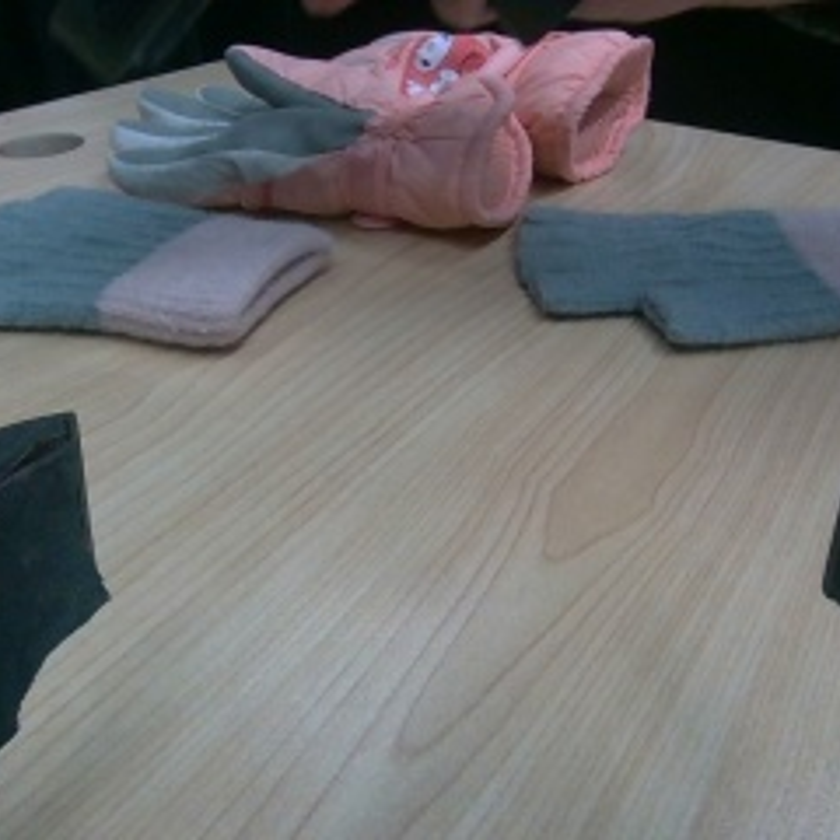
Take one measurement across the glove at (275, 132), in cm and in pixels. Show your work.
Actual span ~ 19.5 cm
Opposite edges: (135, 120), (529, 156)
Apparent span = sqrt((529 - 135)**2 + (156 - 120)**2) = 396 px
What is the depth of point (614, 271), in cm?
27.9
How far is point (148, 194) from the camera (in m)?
0.34
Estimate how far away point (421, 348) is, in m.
0.25
